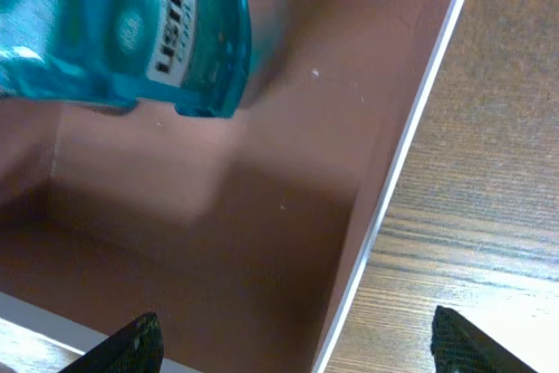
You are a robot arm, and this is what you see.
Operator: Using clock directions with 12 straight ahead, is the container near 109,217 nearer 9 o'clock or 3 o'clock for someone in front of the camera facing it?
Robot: 3 o'clock
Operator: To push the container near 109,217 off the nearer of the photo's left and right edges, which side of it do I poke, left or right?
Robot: right
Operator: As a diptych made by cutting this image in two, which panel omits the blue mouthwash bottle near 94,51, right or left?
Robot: right
